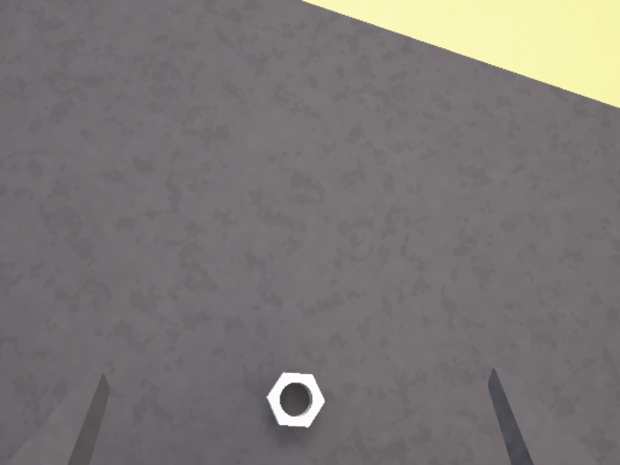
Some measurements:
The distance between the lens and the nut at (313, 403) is 17 cm.
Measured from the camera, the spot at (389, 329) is 19 cm away.
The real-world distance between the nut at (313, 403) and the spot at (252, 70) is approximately 13 cm.
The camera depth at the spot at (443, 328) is 19 cm.
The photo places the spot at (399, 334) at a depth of 19 cm.
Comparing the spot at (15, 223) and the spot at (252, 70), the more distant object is the spot at (252, 70).
